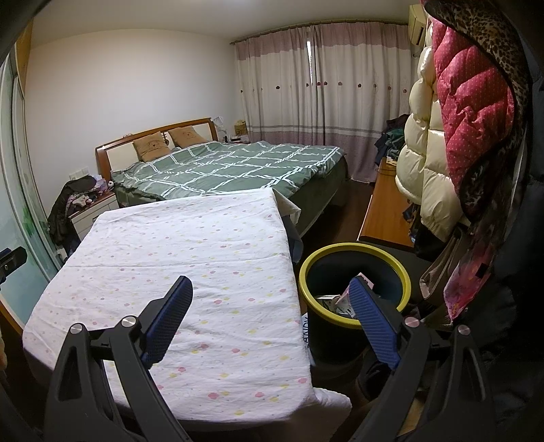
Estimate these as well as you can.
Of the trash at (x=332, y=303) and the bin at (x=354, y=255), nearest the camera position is the trash.
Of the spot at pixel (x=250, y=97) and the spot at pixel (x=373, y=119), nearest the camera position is the spot at pixel (x=373, y=119).
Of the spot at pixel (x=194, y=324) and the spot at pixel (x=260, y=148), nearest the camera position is the spot at pixel (x=194, y=324).
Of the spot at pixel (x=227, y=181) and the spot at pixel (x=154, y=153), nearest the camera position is the spot at pixel (x=227, y=181).
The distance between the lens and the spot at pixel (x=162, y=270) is 0.36 m.
